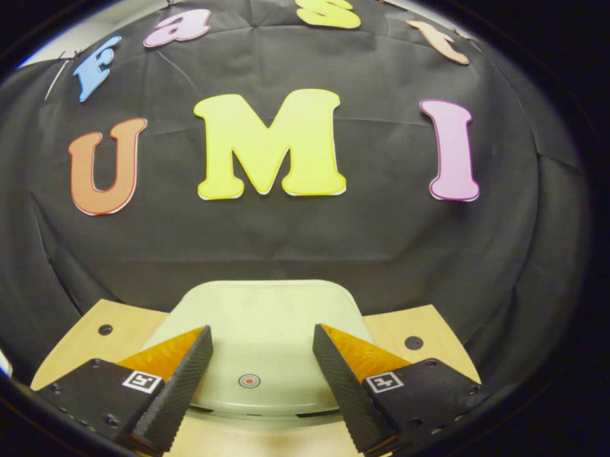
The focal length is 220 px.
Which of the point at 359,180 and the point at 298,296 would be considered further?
the point at 359,180

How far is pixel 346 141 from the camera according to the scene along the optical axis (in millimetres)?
451

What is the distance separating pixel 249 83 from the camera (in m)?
0.398

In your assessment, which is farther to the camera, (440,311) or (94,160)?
(440,311)

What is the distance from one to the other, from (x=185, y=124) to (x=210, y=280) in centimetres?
47.4

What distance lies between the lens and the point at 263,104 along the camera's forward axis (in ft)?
1.374

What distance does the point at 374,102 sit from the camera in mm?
412

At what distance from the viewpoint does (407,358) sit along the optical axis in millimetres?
394

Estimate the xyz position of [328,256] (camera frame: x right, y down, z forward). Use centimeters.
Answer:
(5.9, 7.7, 52.6)

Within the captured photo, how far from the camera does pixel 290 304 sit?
22.6 centimetres

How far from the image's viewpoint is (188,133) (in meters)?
0.418

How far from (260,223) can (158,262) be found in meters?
0.315

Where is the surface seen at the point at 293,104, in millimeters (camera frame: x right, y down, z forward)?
(-12, -328, 422)

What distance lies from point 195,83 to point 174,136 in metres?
0.180

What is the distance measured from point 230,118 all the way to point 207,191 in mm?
208

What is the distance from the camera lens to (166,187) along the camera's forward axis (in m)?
0.441

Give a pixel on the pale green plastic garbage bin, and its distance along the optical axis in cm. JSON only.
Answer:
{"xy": [263, 338], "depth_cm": 17.4}

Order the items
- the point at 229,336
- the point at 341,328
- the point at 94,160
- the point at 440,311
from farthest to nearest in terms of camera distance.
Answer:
the point at 440,311
the point at 94,160
the point at 341,328
the point at 229,336
